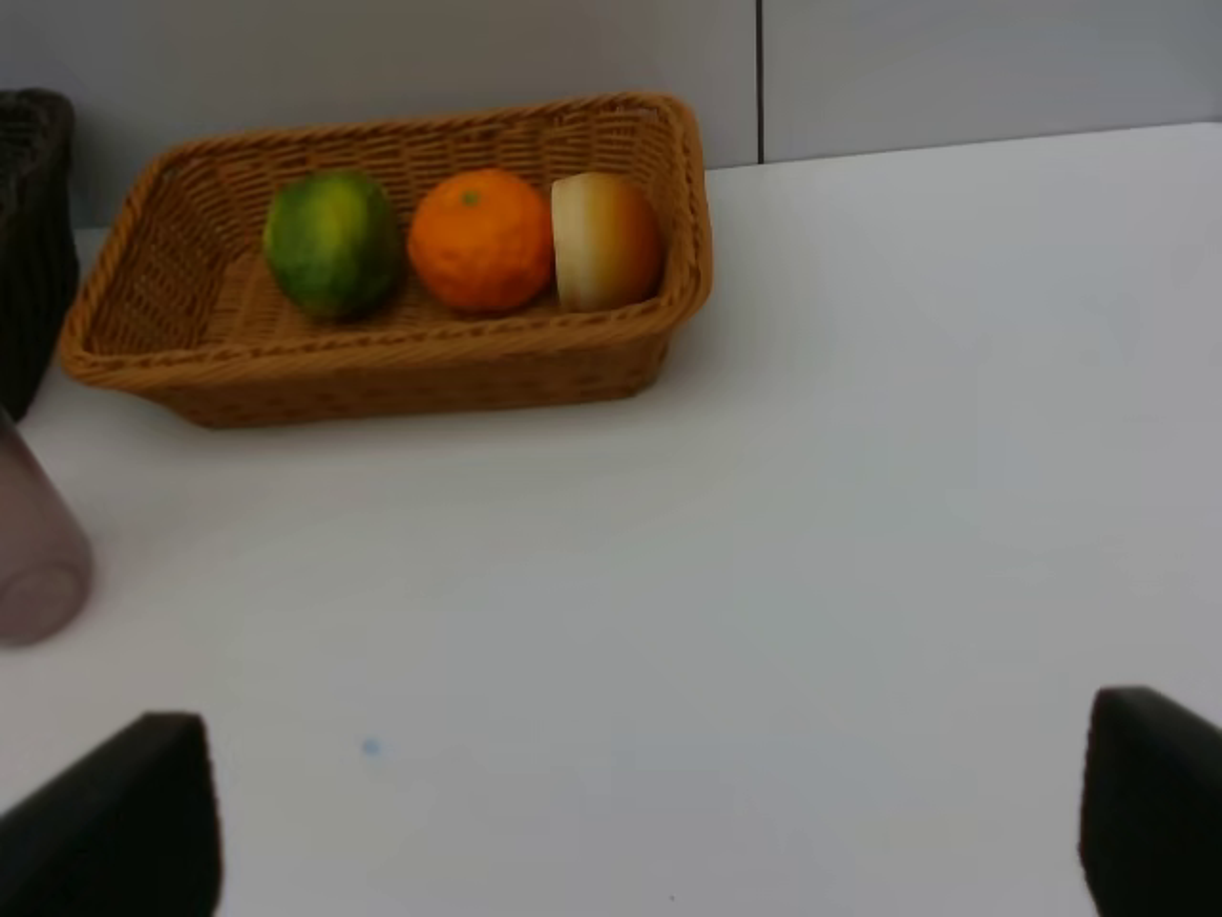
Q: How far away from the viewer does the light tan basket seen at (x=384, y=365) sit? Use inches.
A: It's about 17.4 in away.
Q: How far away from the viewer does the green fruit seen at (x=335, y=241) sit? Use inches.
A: It's about 19.5 in away.
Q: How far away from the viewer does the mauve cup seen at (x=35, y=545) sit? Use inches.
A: It's about 16.2 in away.
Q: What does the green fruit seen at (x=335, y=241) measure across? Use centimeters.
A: The green fruit seen at (x=335, y=241): about 5.9 cm.
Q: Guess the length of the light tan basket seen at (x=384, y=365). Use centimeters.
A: close to 26.0 cm
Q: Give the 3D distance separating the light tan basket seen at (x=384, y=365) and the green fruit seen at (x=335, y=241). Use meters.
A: 0.086 m
